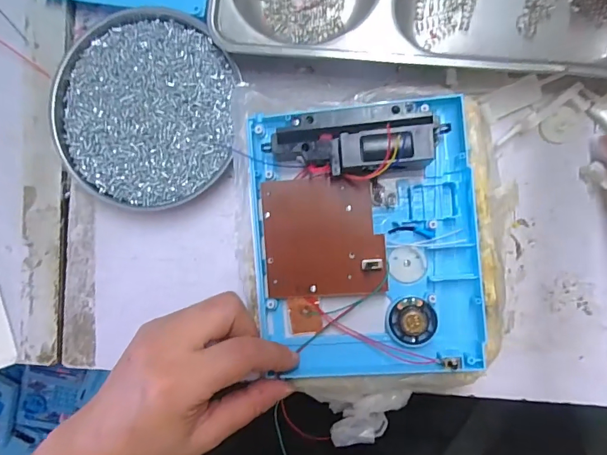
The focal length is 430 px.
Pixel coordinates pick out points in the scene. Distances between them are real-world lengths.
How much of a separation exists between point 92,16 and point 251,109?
0.514 ft

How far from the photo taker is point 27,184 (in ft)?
1.070

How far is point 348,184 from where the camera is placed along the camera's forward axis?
26.6 centimetres

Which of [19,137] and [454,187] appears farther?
[19,137]

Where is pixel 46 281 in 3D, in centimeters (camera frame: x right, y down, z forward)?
(-19.4, 4.1, 32.7)

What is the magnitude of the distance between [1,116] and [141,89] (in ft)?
0.383

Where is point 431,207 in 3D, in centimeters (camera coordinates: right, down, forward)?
(7.9, -1.3, 26.8)

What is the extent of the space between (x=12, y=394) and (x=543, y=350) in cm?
106.3

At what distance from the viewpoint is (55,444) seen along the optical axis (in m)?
0.257

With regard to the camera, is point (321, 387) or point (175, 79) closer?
point (321, 387)

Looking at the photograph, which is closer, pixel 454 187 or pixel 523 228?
pixel 454 187

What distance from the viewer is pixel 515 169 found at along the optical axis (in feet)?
0.957

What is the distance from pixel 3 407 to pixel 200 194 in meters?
0.952

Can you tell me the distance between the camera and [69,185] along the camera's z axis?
32.8 cm

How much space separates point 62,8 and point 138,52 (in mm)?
77

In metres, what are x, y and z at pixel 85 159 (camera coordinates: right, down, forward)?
(-0.154, -0.048, 0.306)

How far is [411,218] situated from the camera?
0.270 metres

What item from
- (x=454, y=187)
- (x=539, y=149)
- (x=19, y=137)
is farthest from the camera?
(x=19, y=137)

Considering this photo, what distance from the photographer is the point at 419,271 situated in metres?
0.270

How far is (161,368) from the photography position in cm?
23.0

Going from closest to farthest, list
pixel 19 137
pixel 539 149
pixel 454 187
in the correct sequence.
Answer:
1. pixel 454 187
2. pixel 539 149
3. pixel 19 137

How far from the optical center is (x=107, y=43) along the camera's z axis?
304 mm

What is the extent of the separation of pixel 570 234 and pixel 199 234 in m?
0.256
